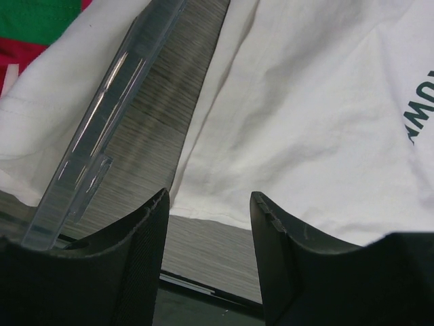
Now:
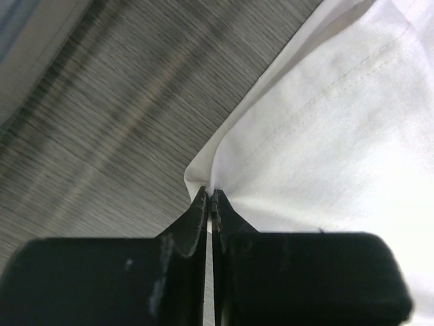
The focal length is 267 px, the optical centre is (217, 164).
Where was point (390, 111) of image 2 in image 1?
[372, 63]
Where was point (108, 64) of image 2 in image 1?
[182, 56]
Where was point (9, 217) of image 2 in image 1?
[121, 174]
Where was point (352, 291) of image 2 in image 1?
on the gripper
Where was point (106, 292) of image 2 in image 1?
on the gripper
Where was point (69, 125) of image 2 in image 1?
[158, 103]
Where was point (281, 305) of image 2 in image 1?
on the gripper
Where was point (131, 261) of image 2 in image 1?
on the gripper
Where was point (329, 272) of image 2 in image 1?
on the gripper
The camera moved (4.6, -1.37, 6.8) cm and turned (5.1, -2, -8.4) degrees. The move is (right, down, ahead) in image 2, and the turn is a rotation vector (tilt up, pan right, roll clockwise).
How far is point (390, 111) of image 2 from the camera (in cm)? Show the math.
Same point in image 1: (372, 63)
Lens distortion: small
Without the rotation = (372, 63) rotated by (-5.1, 2, 8.4) degrees = (392, 111)
Disparity in x = 392 - 390 = 2 px, too small to triangulate
Estimated depth ≈ 15.0 cm
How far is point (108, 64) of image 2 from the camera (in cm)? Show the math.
Same point in image 1: (182, 56)
Lens distortion: small
Without the rotation = (182, 56) rotated by (-5.1, 2, 8.4) degrees = (206, 80)
Disparity in x = 206 - 108 = 98 px
Pixels from centre = 206 - 217 = -11 px
Depth = (focal length * move right - pixels from centre * move ahead) / disparity = (267 * 4.6 - (-11) * 6.8) / 98 = (1228.2 - (-74.8)) / 98 = 1303 / 98 = 13.3 cm
